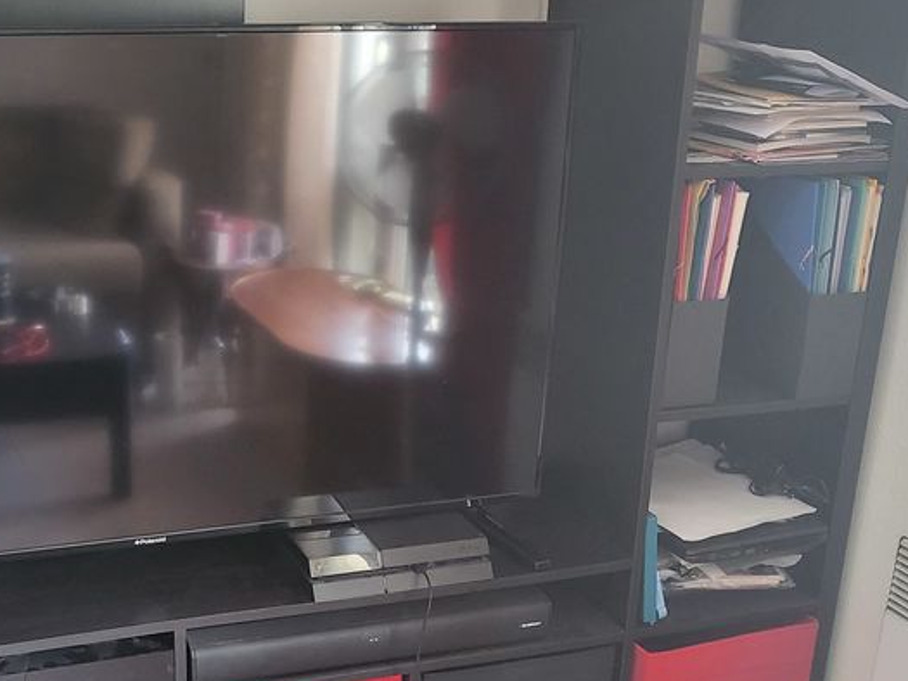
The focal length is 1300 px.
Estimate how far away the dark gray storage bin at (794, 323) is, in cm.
204.6
